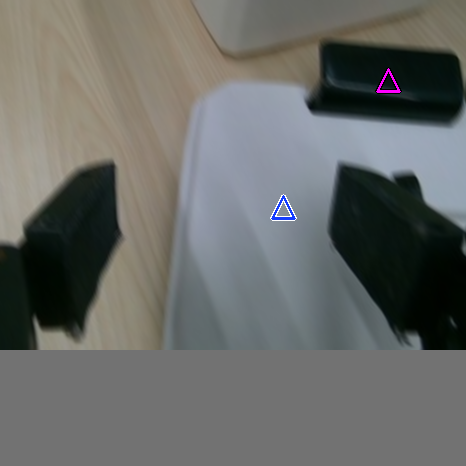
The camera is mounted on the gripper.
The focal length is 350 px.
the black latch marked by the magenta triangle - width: 3 centimetres
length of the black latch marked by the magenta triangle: 7 centimetres
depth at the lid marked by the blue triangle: 15 centimetres
